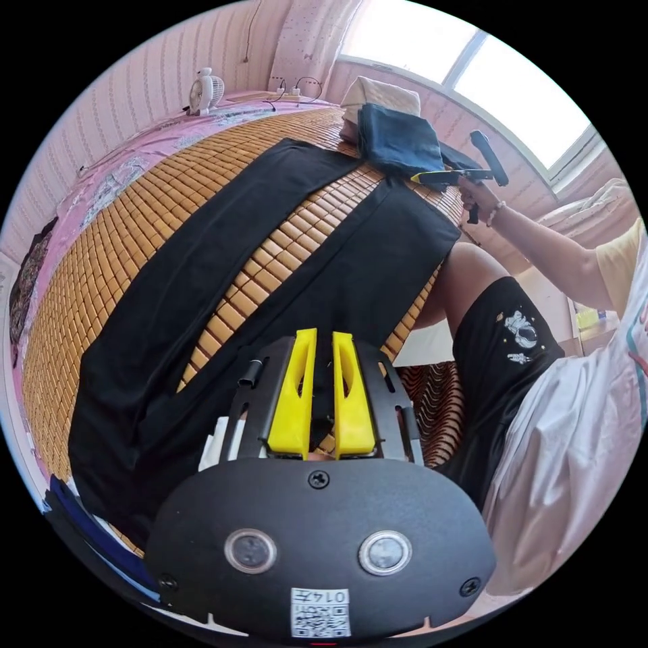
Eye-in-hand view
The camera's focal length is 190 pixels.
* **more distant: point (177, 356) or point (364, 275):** point (364, 275)
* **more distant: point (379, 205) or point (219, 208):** point (379, 205)
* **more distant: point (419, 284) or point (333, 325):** point (419, 284)
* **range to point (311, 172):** 16 inches
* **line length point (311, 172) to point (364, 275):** 14 inches
